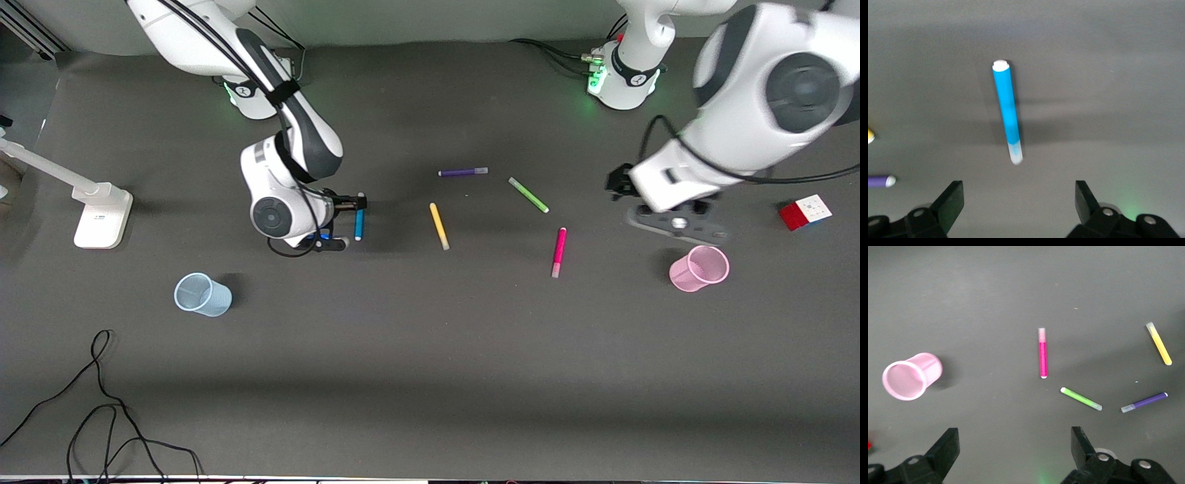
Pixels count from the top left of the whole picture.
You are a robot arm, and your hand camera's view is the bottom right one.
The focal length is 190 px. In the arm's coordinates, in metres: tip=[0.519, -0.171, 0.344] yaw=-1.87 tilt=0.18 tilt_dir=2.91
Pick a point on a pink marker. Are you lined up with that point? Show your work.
Pink marker: pixel (1042, 352)
Going straight down, the gripper lands at: (1022, 355)
Offset right in the picture ≈ 0.052 m
Offset up in the picture ≈ 0.010 m
Picture right, in the arm's axes = (cos(yaw), sin(yaw)) = (cos(-1.87), sin(-1.87)) = (-0.295, -0.956)
Picture up, in the arm's axes = (-sin(yaw), cos(yaw)) = (0.956, -0.295)
Move = offset right × picture right + offset up × picture up = 0.052 × (-0.295, -0.956) + 0.010 × (0.956, -0.295) = (-0.006, -0.053) m
Target = tip + move = (0.519, -0.171) + (-0.006, -0.053) = (0.513, -0.224) m
Length of the move = √((-0.006)² + (-0.053)²) = 0.053 m
Lined up (within 0.02 m)? 0.053 ≥ 0.02, so no
